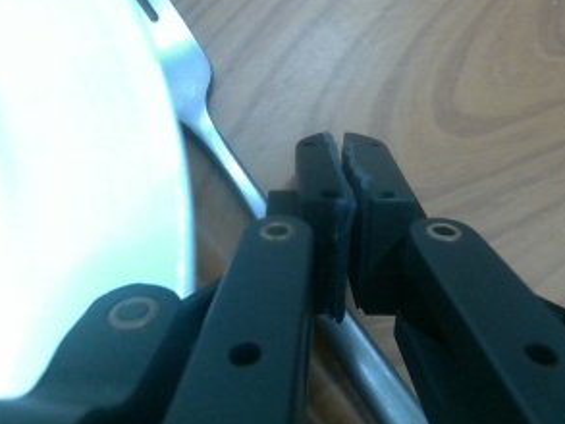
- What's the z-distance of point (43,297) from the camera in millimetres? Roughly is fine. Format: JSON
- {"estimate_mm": 80}
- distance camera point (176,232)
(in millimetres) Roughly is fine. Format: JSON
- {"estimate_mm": 74}
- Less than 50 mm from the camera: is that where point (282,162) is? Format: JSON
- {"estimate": false}
